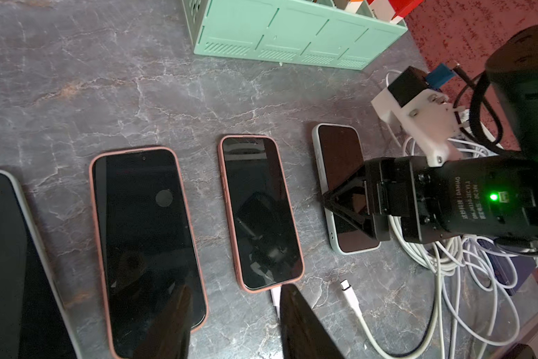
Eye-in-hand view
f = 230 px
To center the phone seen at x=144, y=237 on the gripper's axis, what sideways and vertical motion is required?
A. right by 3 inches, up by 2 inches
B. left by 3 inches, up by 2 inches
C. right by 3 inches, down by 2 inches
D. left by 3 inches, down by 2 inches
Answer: D
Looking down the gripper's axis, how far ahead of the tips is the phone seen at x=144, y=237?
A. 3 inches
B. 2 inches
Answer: A
